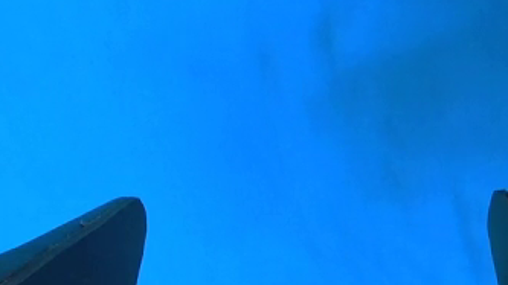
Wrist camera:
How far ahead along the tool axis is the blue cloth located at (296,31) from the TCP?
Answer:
7.9 centimeters.
